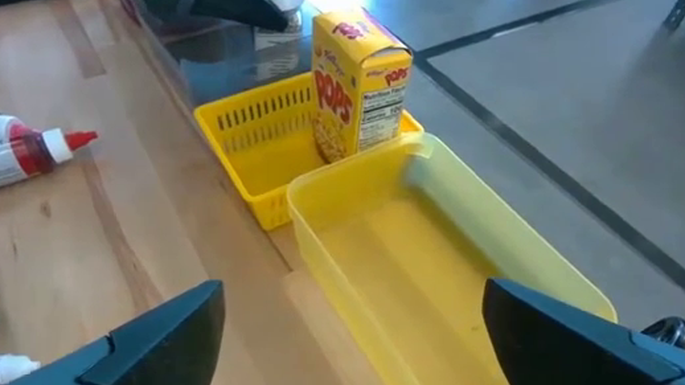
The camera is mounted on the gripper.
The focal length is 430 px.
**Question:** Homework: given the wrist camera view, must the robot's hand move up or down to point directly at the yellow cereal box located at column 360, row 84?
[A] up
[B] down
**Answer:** [A] up

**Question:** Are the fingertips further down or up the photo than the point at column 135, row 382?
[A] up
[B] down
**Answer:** [A] up

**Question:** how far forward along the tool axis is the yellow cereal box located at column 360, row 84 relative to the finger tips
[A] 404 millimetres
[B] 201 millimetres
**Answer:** [B] 201 millimetres

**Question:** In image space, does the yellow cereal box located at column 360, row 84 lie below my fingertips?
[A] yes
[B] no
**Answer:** [B] no

